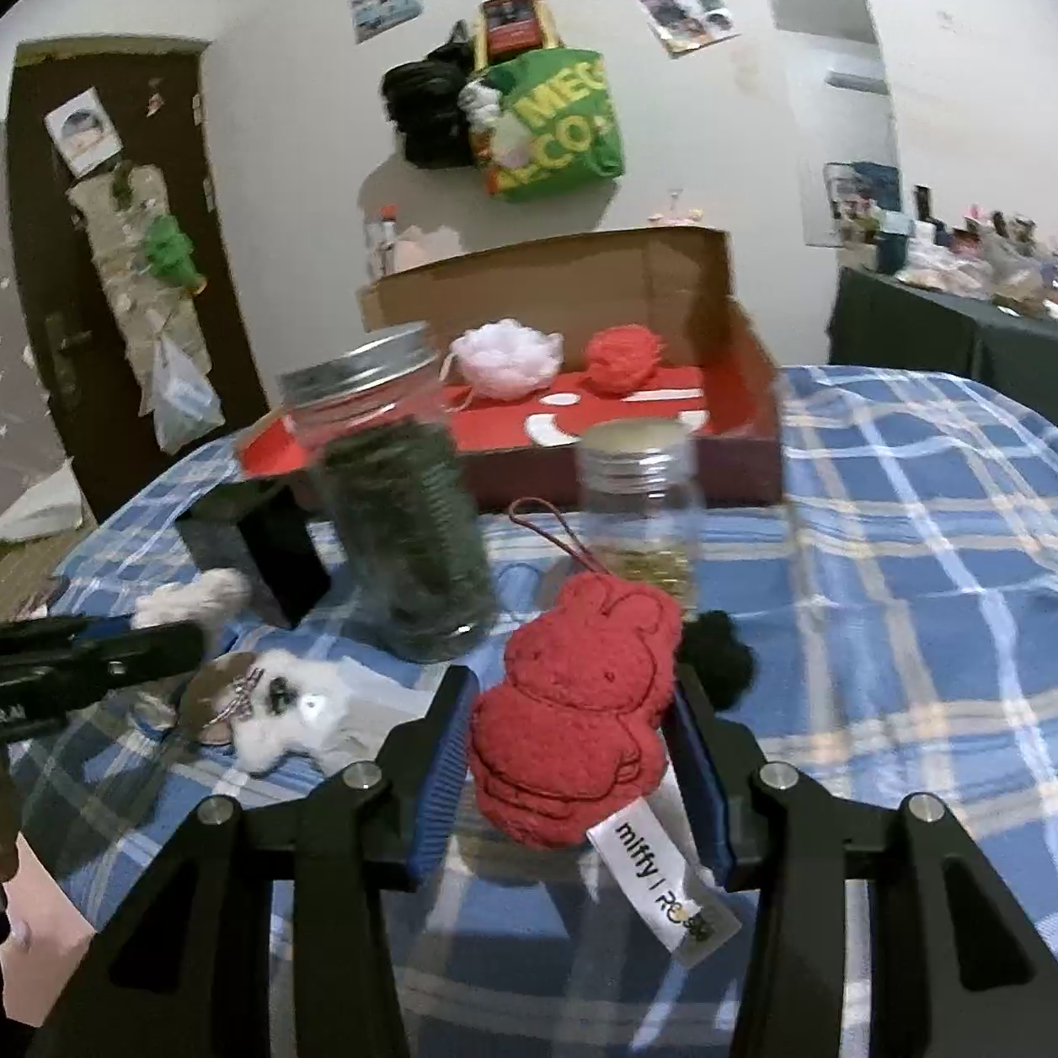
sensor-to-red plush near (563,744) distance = 9.5 centimetres
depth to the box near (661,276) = 42.4 centimetres
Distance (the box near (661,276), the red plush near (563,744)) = 44.5 centimetres
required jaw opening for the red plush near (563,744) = 3.9 centimetres
